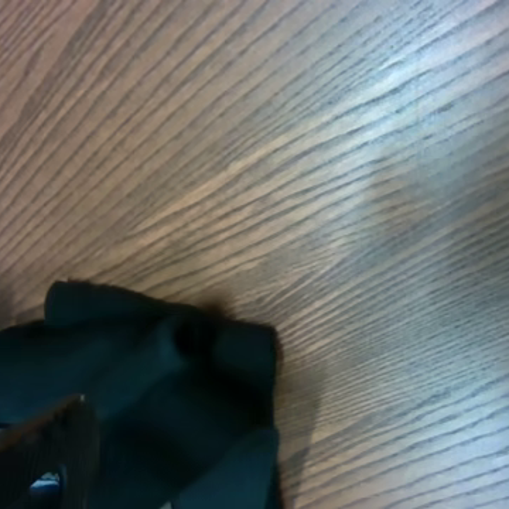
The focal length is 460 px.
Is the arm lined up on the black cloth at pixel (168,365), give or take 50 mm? no
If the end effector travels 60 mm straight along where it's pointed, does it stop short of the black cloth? yes
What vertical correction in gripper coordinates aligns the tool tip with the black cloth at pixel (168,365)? down 102 mm
